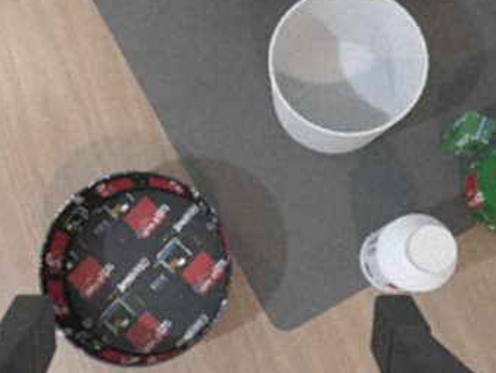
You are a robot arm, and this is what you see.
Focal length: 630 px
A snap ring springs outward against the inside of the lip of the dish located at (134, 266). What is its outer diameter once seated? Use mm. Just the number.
143
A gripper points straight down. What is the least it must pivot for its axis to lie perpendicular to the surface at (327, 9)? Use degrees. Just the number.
85
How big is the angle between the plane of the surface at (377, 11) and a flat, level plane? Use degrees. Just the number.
86
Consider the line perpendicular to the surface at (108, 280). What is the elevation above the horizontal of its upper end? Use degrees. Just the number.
90
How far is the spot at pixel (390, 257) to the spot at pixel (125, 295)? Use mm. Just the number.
221
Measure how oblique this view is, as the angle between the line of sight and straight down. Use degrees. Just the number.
10
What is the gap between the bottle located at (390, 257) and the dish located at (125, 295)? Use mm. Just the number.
105
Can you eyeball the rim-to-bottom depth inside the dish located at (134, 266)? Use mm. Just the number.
58
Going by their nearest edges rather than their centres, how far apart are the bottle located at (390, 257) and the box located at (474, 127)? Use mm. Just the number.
78
